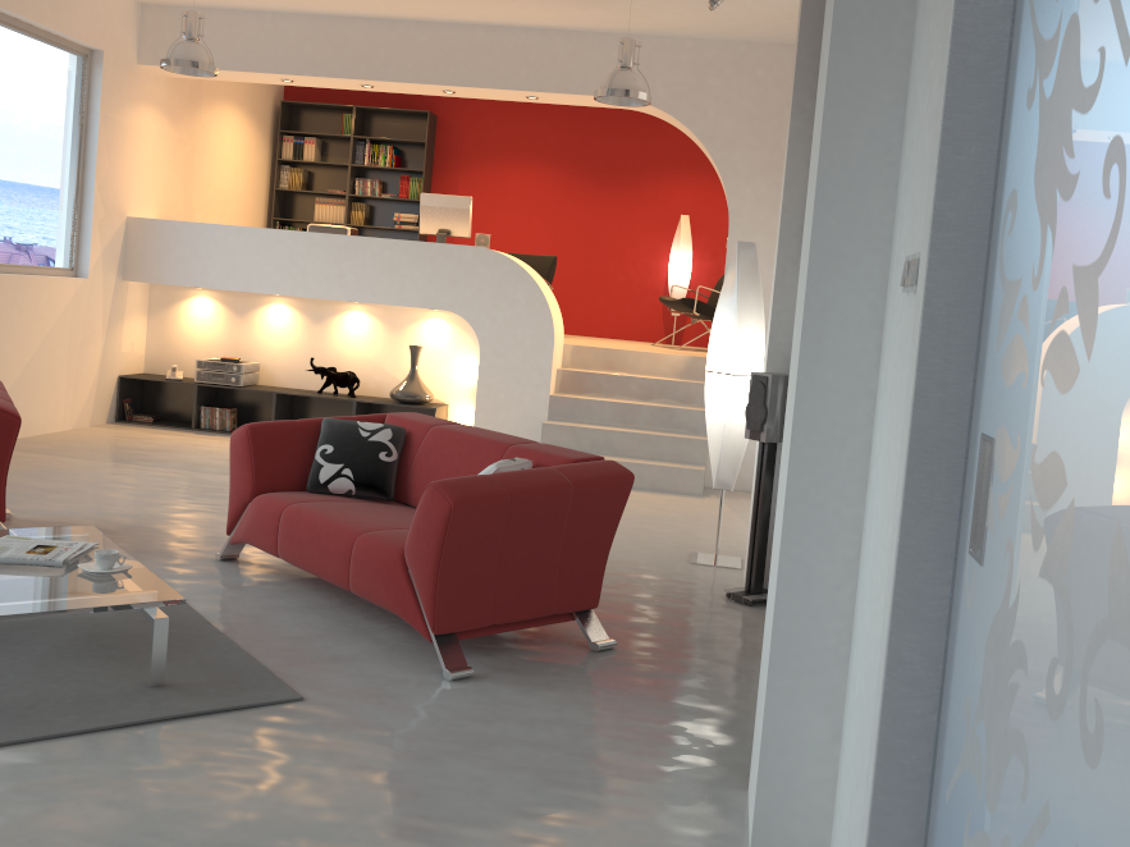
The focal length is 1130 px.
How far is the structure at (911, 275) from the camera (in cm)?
240.3
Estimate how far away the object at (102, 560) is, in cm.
395.1
